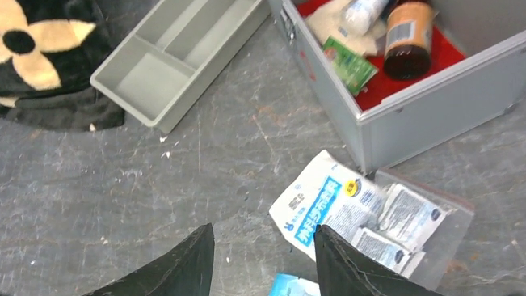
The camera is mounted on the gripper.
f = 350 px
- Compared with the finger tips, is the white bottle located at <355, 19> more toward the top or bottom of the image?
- The white bottle located at <355, 19> is closer to the top edge than the finger tips.
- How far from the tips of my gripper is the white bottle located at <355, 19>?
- My estimate: 0.303m.
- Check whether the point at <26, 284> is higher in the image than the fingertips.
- No.
